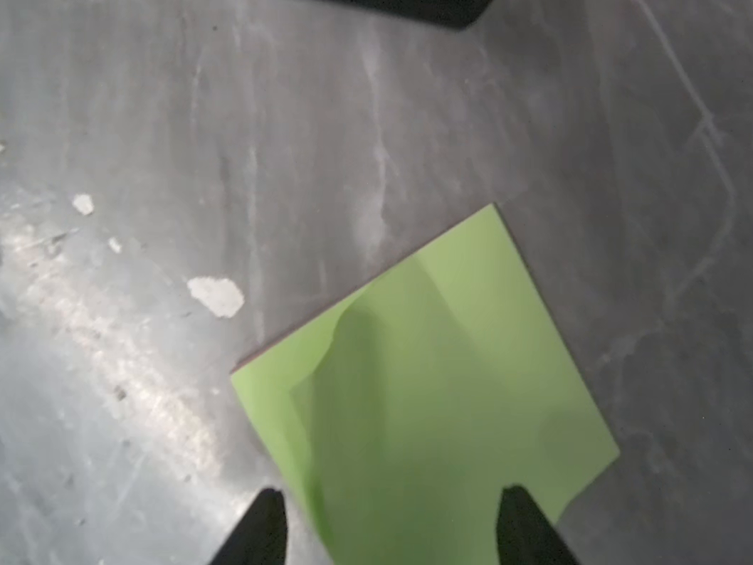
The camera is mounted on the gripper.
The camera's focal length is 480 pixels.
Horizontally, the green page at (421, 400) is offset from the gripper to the right.
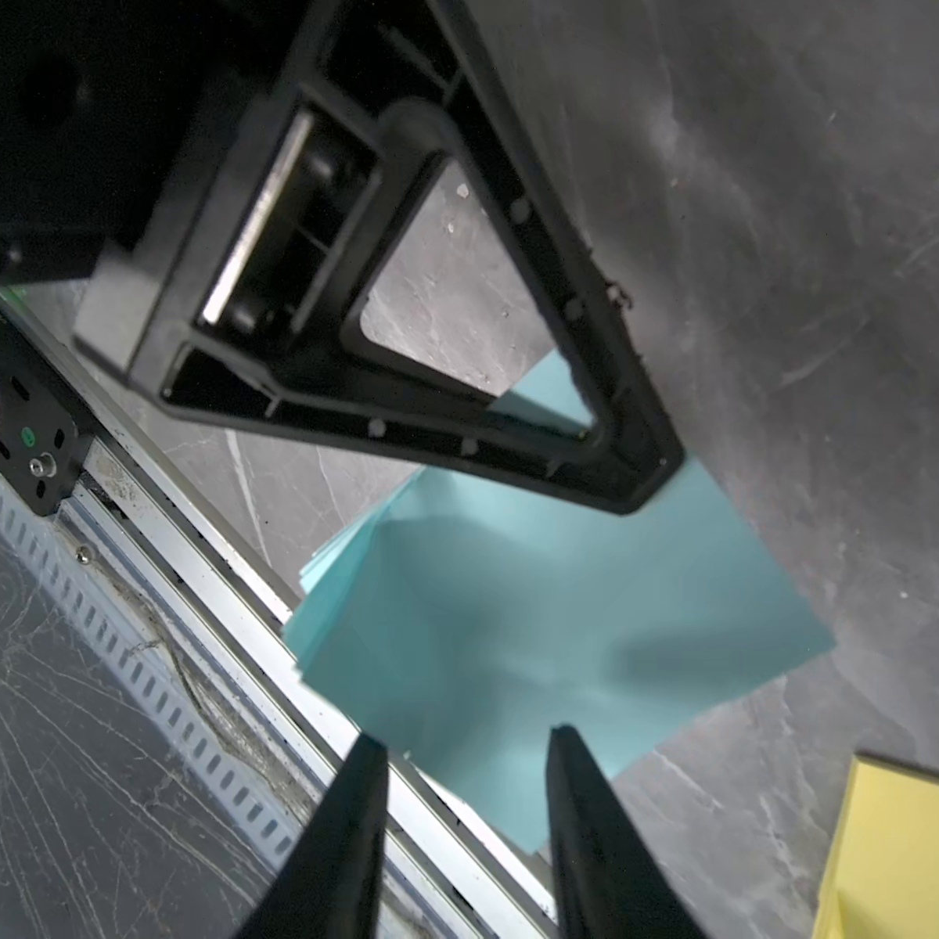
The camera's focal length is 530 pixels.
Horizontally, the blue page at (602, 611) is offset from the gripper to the right.
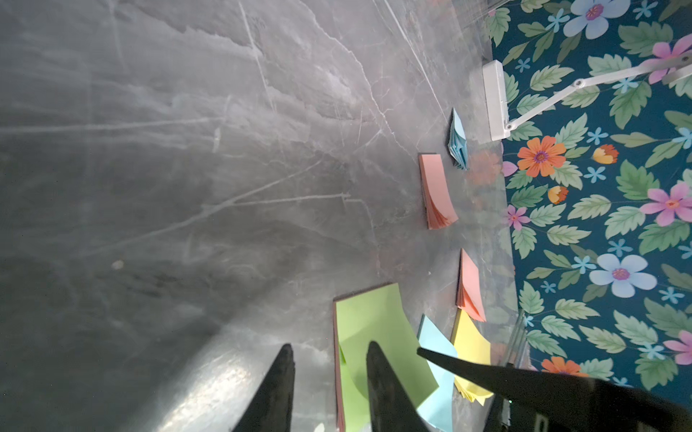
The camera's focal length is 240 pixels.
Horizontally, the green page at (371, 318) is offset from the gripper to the right.
